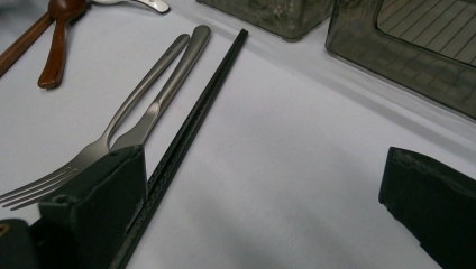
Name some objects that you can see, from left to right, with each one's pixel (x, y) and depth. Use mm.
brown wooden spoon: [11, 54], 253 mm
silver metal fork: [27, 195], 154 mm
brown wooden spoon: [63, 11], 279 mm
black chopstick: [161, 179], 147 mm
transparent gray plastic container: [428, 47], 187 mm

